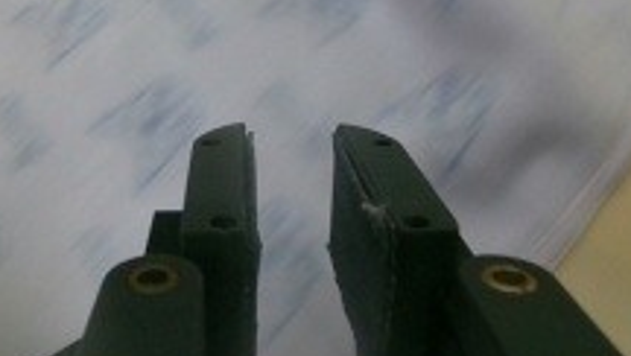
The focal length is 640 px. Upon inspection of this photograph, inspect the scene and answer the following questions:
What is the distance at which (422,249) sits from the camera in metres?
0.078

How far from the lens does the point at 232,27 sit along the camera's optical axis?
0.203m

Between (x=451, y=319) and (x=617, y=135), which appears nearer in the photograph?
(x=451, y=319)

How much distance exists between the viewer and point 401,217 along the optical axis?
80mm

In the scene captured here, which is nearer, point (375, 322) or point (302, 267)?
point (375, 322)

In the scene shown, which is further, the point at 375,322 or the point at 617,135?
the point at 617,135

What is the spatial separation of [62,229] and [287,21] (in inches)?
3.72

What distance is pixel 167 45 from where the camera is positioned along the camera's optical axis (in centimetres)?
20.1

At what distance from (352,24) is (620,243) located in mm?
96

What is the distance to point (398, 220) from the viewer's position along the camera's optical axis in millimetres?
80

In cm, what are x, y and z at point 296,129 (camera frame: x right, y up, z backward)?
(-0.6, 1.4, -18.3)

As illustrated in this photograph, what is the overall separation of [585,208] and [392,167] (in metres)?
0.089

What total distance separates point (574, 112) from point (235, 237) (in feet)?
0.409

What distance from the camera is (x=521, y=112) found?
174mm

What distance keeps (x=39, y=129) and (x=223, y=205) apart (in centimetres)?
13.1

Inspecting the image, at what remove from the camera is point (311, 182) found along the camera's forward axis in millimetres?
175

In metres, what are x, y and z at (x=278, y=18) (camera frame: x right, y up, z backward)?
(-0.012, 0.052, -0.204)

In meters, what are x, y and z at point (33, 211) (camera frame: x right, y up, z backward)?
(-0.081, -0.010, -0.175)

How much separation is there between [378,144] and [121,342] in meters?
0.053

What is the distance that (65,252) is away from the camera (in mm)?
169

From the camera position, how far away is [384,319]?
0.081 meters
